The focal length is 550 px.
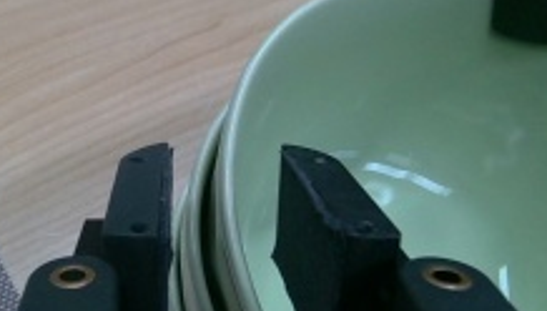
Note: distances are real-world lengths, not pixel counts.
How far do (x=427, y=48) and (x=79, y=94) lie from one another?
0.16 m

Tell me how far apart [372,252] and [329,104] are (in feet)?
0.26

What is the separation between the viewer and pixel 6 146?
214 mm

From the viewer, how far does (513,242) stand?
0.527 ft

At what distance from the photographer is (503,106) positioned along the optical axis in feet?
0.48

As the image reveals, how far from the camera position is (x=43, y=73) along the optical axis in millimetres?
244

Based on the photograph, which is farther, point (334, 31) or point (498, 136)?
point (498, 136)

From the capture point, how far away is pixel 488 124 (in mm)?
153

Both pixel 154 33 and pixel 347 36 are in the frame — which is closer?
pixel 347 36

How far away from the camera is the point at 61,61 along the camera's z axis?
252mm

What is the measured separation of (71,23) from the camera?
0.883 ft

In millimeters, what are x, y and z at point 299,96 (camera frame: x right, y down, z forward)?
(6, -15, 138)

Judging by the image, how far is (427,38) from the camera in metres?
0.14

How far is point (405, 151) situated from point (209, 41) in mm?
157

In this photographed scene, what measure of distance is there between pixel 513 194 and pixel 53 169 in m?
0.16

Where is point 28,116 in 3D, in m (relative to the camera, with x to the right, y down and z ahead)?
(-0.108, -0.017, 0.227)

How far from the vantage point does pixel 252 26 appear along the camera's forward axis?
12.14 inches

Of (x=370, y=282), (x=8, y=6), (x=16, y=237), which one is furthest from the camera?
(x=8, y=6)

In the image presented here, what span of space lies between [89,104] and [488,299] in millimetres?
209

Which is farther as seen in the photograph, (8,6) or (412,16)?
(8,6)

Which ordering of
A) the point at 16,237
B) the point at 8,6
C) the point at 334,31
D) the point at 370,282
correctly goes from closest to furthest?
the point at 370,282, the point at 334,31, the point at 16,237, the point at 8,6

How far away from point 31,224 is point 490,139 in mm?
157

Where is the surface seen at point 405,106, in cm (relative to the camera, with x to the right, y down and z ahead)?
(3.5, -1.3, 15.7)
